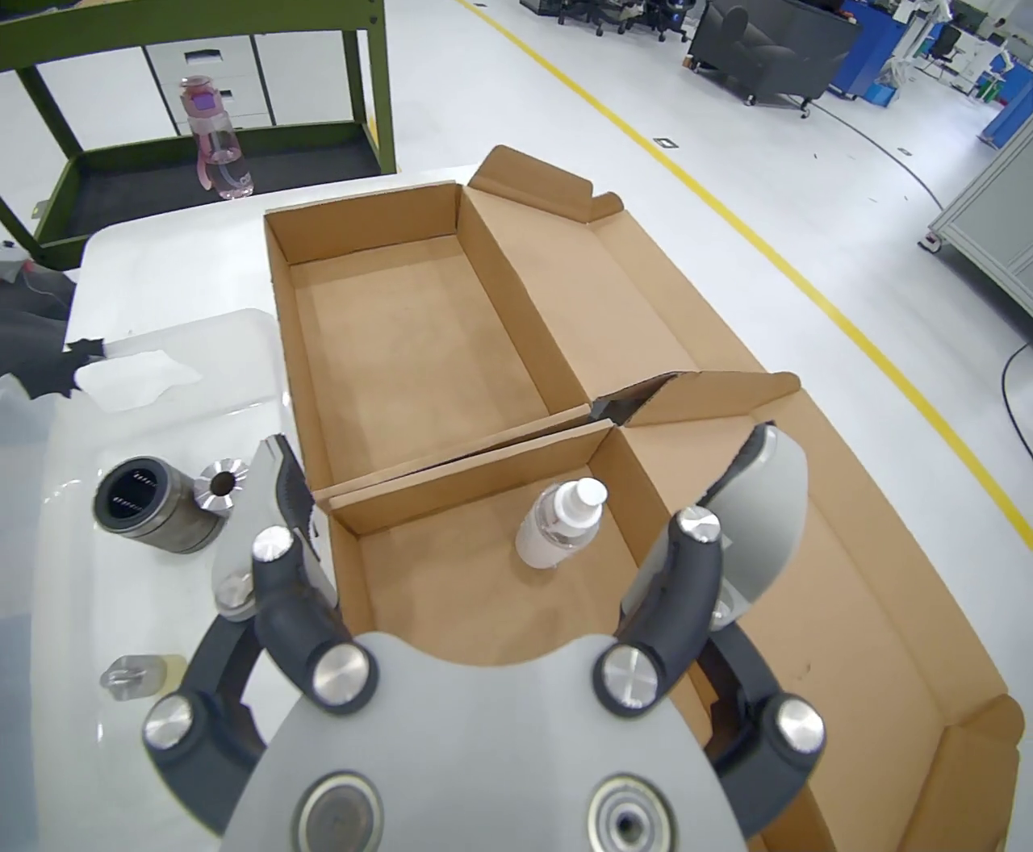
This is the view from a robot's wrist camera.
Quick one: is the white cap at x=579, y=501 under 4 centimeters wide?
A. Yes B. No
A. Yes
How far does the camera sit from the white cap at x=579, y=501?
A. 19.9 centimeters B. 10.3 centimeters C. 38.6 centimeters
A. 19.9 centimeters
